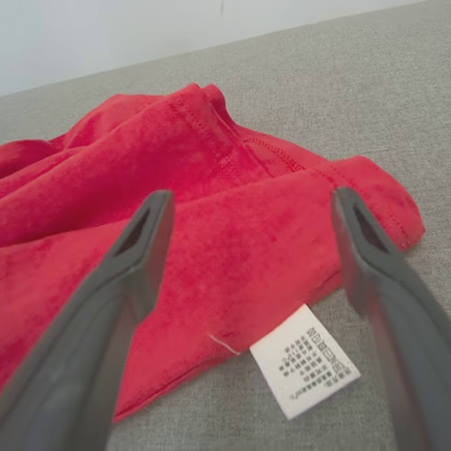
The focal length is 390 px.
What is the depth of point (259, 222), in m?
0.171
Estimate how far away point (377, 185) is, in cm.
16.5
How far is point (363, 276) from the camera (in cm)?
8.6
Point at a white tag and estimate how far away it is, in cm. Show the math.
Position in the image: (302, 361)
Edges: (273, 330), (326, 398)
Apparent size = √((326 − 273)² + (398 − 330)²) = 86 px
True size ≈ 2.9 cm
Depth = focal length × true size / apparent size = 390 × 2.9 / 86 = 13.2 cm
